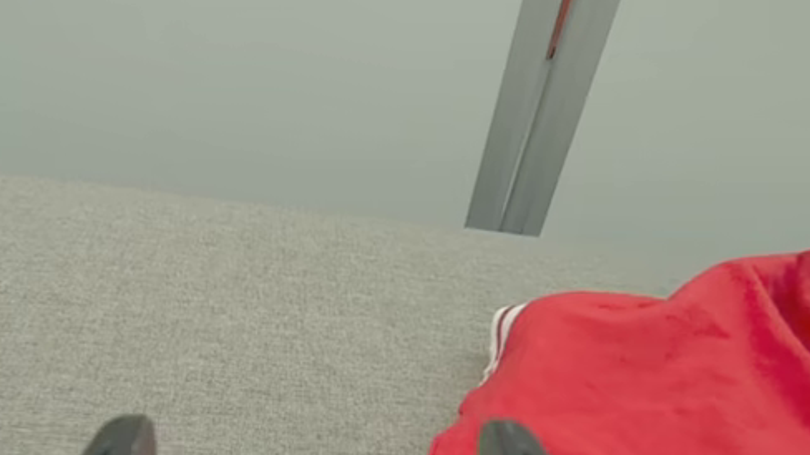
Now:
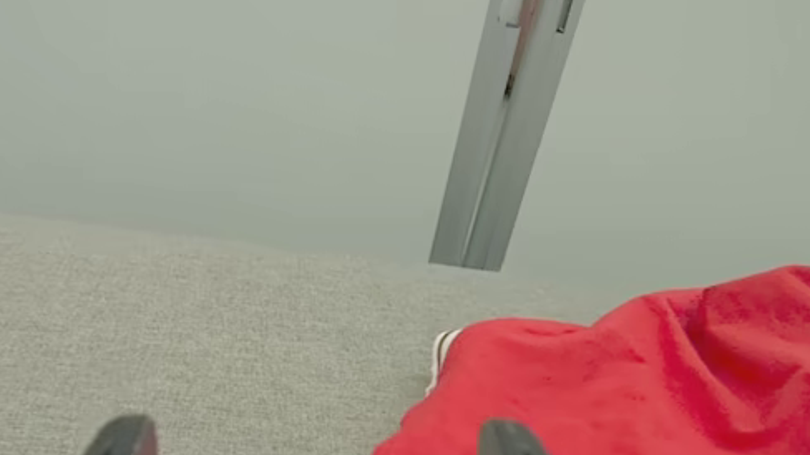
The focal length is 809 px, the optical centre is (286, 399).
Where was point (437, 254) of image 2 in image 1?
[473, 219]
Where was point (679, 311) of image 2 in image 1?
[768, 281]
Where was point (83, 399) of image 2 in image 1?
[109, 381]
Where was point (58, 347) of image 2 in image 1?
[81, 323]
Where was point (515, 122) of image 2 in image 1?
[561, 76]
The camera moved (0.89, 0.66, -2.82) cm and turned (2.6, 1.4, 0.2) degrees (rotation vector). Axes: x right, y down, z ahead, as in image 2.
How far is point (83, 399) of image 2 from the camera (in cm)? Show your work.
In image 1: (109, 381)
Lens distortion: small
Corrected for the turn = (109, 381) rotated by (-2.6, -1.4, -0.2) degrees = (88, 418)
Disparity in y = 418 − 399 = 19 px
Pixels from centre = 418 − 399 = 19 px
Depth = (focal length × move down − pixels from centre × move ahead) ÷ disparity = (809 × 0.66 − 19 × (-2.82)) ÷ 19 = (533.94 − (-53.58)) ÷ 19 = 587.52 ÷ 19 = 30.9 cm
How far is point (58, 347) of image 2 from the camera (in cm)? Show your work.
In image 1: (81, 323)
Lens distortion: small
Corrected for the turn = (81, 323) rotated by (-2.6, -1.4, -0.2) degrees = (60, 360)
Disparity in y = 360 − 347 = 13 px
Pixels from centre = 360 − 399 = -39 px
Depth = (focal length × move down − pixels from centre × move ahead) ÷ disparity = (809 × 0.66 − (-39) × (-2.82)) ÷ 13 = (533.94 − 109.98) ÷ 13 = 423.96 ÷ 13 = 32.6 cm
